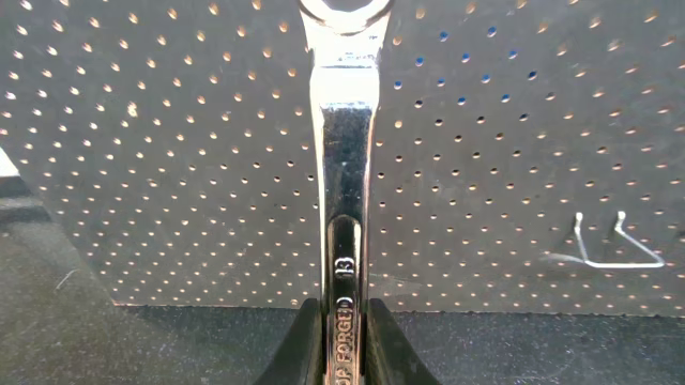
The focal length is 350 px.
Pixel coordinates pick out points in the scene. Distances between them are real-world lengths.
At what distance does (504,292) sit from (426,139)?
0.566 feet

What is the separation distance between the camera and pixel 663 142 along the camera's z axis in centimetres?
21.6

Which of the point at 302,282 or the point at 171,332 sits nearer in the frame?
the point at 302,282

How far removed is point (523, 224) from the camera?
0.264 m

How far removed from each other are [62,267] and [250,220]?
1.094ft

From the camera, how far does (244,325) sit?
35.4 cm

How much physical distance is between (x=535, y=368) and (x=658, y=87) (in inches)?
8.96

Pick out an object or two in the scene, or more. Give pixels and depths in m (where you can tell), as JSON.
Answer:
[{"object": "pegboard", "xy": [162, 160], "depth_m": 0.270}, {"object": "steel combination wrench", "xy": [343, 193]}, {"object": "wire hook", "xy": [599, 245]}]

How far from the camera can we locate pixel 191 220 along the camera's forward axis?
0.304m

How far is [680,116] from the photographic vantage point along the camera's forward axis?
20.5cm

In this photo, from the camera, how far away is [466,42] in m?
0.196

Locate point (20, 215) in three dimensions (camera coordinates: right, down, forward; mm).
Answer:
(-502, 35, 549)

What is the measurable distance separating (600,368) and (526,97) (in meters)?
0.237

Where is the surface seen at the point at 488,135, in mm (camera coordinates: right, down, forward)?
(101, -38, 227)

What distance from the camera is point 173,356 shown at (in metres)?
0.339

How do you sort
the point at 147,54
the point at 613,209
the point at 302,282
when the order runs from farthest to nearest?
the point at 302,282 → the point at 613,209 → the point at 147,54

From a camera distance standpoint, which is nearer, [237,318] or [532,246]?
[532,246]

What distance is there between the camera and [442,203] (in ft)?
0.863
